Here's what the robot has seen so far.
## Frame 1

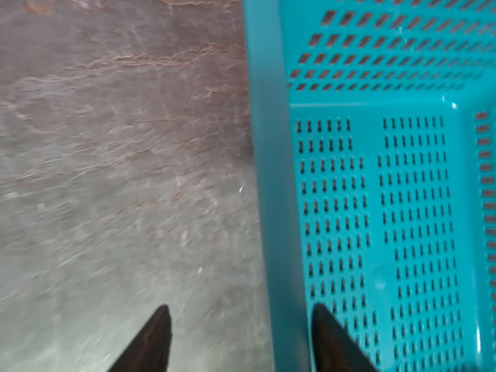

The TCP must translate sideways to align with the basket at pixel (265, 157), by 0.4 inches right.
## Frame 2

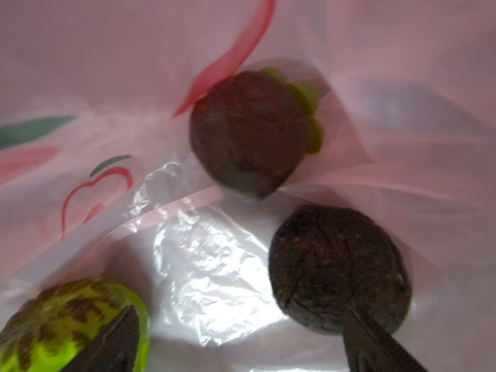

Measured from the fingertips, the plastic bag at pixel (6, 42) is 9.0 inches away.
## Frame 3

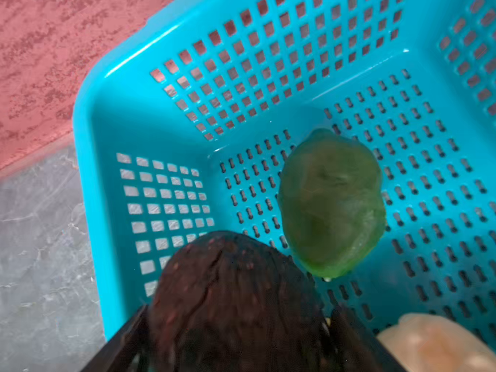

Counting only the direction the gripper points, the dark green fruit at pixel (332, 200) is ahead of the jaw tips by 2.1 inches.
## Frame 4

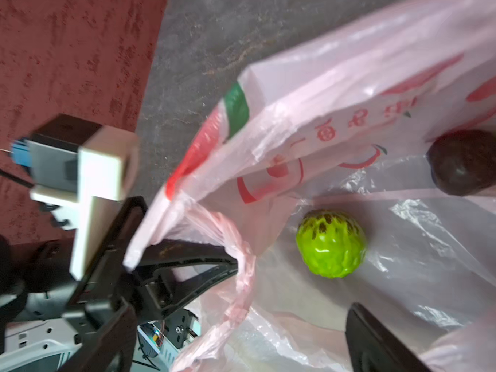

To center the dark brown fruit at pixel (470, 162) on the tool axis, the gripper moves 8.1 inches right and 0.1 inches up.
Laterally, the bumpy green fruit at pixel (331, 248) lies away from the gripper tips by 4.0 inches right.
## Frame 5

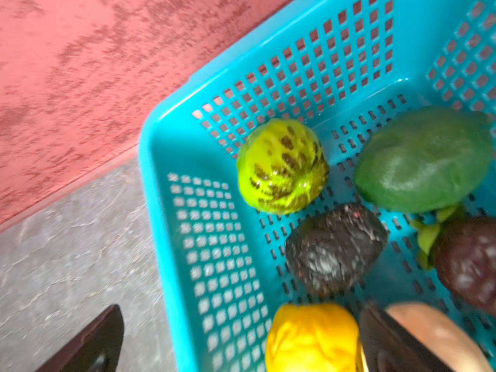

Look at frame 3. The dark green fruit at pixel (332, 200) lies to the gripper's right.
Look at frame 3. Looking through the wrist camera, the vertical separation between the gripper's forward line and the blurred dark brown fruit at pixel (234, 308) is 1.0 inches up.
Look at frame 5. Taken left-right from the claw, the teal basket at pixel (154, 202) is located 2.4 inches left.
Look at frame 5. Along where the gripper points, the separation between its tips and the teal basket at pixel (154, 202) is 3.7 inches.
